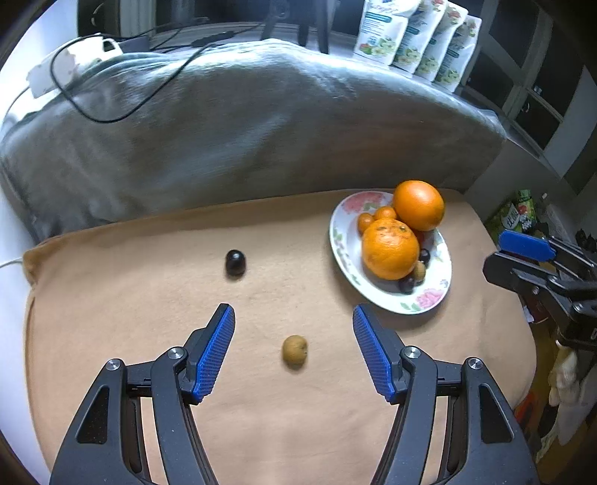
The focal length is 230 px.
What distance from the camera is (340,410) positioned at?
0.184 metres

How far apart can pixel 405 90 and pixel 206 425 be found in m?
0.413

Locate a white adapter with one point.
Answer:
(56, 71)

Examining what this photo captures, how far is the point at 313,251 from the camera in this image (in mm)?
278

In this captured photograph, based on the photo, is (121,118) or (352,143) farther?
(352,143)

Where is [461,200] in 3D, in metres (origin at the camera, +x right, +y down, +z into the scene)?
(0.355, -0.099, 0.385)

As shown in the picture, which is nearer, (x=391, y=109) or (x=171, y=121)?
(x=171, y=121)

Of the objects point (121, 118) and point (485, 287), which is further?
point (485, 287)

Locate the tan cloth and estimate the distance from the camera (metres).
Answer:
[149,299], 0.217 metres

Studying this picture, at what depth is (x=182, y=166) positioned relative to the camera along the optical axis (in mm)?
210

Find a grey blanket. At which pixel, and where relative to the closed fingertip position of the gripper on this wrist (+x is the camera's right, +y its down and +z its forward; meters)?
[231,131], offset (-0.060, -0.148, 0.067)

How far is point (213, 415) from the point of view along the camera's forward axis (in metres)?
0.167

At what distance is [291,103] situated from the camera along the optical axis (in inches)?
7.34

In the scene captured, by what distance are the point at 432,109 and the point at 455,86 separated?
0.931ft

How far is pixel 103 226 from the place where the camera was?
236mm

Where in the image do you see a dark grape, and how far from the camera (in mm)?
[235, 262], 237 mm

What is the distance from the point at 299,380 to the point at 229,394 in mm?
70

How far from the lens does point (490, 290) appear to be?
0.282 m

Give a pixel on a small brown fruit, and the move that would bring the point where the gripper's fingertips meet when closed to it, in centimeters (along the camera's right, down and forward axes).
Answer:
[295,349], offset (0.1, 5.9, 6.6)

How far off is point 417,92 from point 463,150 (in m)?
0.169

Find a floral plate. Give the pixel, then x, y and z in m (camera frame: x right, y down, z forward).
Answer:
[343,239], at (0.059, -0.010, 0.271)

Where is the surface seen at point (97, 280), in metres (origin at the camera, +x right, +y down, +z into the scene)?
(-0.251, 0.042, 0.211)

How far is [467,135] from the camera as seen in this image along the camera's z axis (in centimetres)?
26.1
